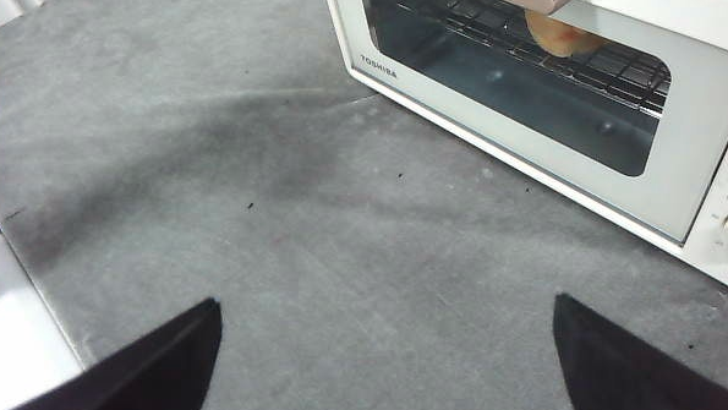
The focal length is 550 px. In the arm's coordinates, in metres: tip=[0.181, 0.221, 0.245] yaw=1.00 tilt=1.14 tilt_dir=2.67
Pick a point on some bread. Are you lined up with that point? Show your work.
Bread: pixel (563, 39)
Spot straight below the gripper: below the picture
Offset right in the picture ~ 0.090 m
Offset up in the picture ~ 0.241 m
Picture right, in the arm's axes = (cos(yaw), sin(yaw)) = (cos(1.00), sin(1.00)) = (0.540, 0.841)
Picture up, in the arm's axes = (-sin(yaw), cos(yaw)) = (-0.841, 0.540)
Move = offset right * picture right + offset up * picture up = 0.090 * (0.540, 0.841) + 0.241 * (-0.841, 0.540) = (-0.154, 0.206) m
Goal = tip + move = (0.181, 0.221) + (-0.154, 0.206) = (0.027, 0.427) m
Length of the move = sqrt((-0.154)**2 + 0.206**2) = 0.257 m
Lined up (within 0.02 m)? 0.257 >= 0.02, so no
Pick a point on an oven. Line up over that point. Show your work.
Oven: pixel (601, 74)
Spot straight below the gripper: below the picture
Offset right in the picture ~ 0.125 m
Offset up in the picture ~ 0.270 m
Picture right, in the arm's axes = (cos(yaw), sin(yaw)) = (cos(1.00), sin(1.00)) = (0.540, 0.841)
Picture up, in the arm's axes = (-sin(yaw), cos(yaw)) = (-0.841, 0.540)
Move = offset right * picture right + offset up * picture up = 0.125 * (0.540, 0.841) + 0.270 * (-0.841, 0.540) = (-0.160, 0.251) m
Goal = tip + move = (0.181, 0.221) + (-0.160, 0.251) = (0.021, 0.472) m
Length of the move = sqrt((-0.160)**2 + 0.251**2) = 0.298 m
Lined up to begin with (within 0.02 m)? 0.298 >= 0.02, so no
